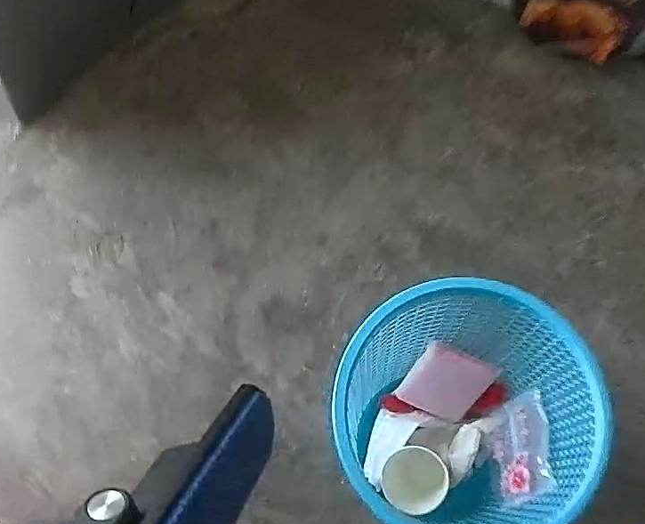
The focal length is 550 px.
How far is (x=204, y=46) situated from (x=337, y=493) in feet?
2.394

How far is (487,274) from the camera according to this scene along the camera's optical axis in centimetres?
73.0

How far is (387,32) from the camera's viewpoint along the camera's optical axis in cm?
93.8

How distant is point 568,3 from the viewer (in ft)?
2.822

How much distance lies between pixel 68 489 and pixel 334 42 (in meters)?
0.803

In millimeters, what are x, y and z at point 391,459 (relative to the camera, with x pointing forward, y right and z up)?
(553, 66, -209)

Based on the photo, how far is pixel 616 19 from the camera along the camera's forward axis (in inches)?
33.03

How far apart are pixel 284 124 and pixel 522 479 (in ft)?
1.960

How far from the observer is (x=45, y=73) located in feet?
2.531

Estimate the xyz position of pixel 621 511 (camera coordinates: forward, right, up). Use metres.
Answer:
(0.588, 0.372, -0.337)

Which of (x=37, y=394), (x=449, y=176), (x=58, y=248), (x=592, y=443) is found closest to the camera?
(x=592, y=443)

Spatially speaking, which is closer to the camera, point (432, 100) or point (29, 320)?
point (29, 320)

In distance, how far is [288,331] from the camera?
681 millimetres

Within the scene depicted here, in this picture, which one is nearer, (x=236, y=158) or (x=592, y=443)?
(x=592, y=443)

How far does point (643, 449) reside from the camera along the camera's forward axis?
626 millimetres

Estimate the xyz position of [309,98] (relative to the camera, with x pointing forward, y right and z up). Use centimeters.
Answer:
(85.1, -2.9, 25.8)

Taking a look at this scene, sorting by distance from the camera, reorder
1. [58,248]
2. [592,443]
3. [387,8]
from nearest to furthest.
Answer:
[592,443], [58,248], [387,8]

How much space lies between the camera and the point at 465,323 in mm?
541

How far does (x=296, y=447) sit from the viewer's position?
0.621 metres

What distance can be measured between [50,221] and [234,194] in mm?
281

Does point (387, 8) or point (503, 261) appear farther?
point (387, 8)

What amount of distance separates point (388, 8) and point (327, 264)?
55.8 cm

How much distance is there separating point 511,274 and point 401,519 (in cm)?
43.1
